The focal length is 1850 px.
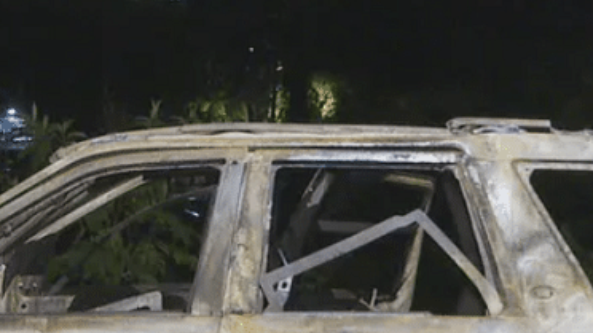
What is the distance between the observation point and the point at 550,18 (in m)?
45.4

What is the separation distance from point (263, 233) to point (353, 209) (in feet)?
20.2

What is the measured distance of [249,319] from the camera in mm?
5626

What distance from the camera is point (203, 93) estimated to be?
53518mm

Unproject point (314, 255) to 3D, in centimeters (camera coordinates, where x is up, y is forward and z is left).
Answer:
(-28, 589, -6)

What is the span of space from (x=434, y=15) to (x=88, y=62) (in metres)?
17.2

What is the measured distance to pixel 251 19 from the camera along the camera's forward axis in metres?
52.9

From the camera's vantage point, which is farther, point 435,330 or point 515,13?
point 515,13

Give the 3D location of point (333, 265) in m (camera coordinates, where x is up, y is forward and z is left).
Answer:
(-0.45, 8.52, -0.17)

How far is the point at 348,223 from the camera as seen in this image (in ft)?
24.1

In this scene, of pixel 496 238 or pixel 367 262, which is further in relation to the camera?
pixel 367 262

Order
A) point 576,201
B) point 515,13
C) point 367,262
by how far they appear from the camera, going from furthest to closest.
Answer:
1. point 515,13
2. point 576,201
3. point 367,262

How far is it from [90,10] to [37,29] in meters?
1.84

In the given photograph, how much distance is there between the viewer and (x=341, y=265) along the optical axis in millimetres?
8552

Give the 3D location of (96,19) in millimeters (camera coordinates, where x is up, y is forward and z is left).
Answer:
(4746, 59478, 6460)

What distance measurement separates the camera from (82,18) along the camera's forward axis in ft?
195

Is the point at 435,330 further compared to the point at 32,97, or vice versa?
the point at 32,97

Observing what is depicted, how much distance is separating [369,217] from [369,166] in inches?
230

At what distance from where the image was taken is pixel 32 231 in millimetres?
6407

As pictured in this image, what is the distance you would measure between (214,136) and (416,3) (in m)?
40.8

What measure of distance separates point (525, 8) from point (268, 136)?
4082 cm

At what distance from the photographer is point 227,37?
54347mm

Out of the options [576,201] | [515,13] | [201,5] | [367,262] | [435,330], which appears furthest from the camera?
[201,5]
